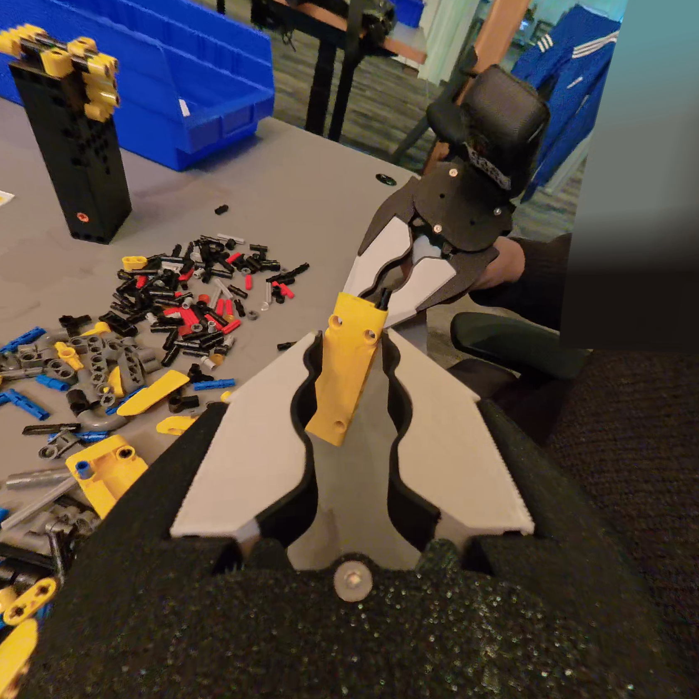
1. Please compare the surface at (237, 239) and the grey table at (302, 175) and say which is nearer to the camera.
surface at (237, 239)
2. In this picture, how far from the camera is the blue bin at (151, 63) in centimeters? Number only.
29.6
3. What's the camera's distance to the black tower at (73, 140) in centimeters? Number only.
21.8
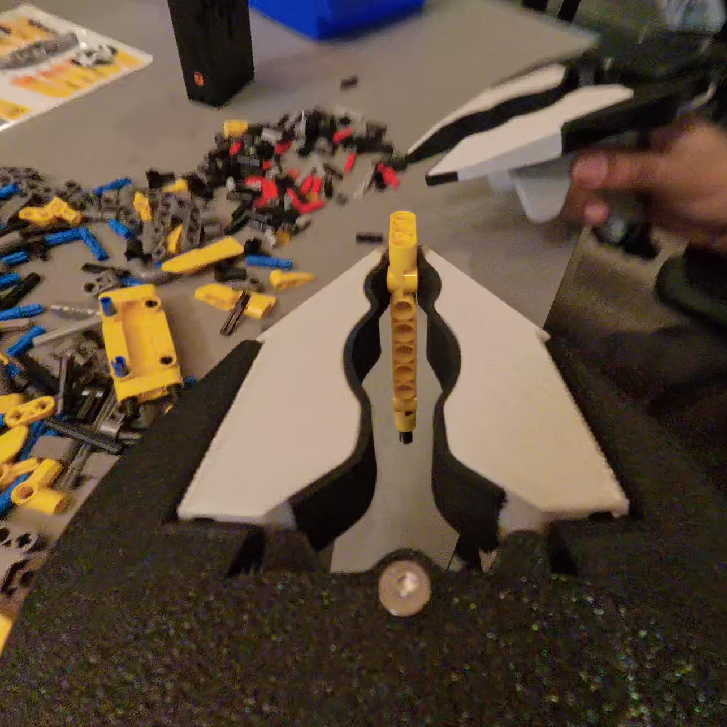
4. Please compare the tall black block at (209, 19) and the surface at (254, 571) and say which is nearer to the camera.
surface at (254, 571)
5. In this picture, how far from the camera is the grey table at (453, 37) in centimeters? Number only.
42.6
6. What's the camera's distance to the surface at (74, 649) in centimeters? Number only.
5.9
